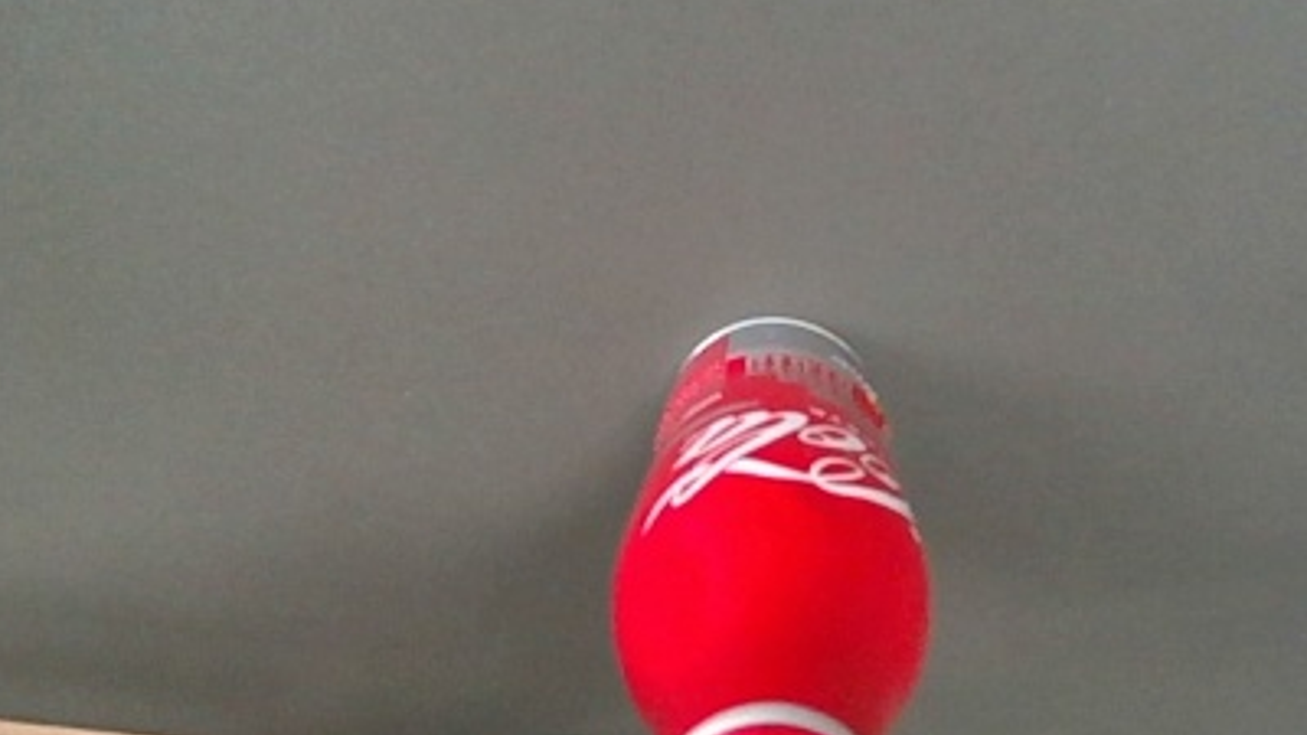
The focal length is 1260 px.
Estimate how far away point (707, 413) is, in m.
0.237
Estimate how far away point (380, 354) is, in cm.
29.8
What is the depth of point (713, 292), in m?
0.299
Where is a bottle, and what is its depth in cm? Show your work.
Pixel: (772, 570)
Edge pixels: (625, 671), (916, 671)
Apparent span = 916 − 625 = 291 px
Real span ≈ 4.1 cm
Distance = focal length × real span / apparent span = 1260 × 4.1 / 291 = 17.8 cm
